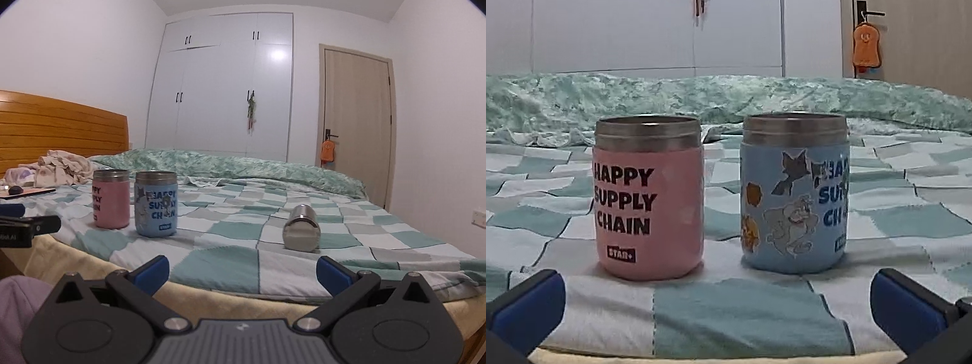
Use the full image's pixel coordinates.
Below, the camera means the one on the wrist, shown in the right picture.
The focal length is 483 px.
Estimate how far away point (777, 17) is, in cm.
235.9
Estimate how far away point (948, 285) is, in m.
0.295
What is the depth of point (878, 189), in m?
0.620
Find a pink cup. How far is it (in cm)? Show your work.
Position in the image: (649, 198)
Edges: (594, 198), (702, 198)
Size in pixels = 702 − 594 = 108 px
Real size ≈ 7.8 cm
Depth = focal length × real size ÷ size in pixels = 483 × 7.8 ÷ 108 = 34.9 cm
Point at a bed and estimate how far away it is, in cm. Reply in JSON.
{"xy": [734, 320], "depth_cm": 25.4}
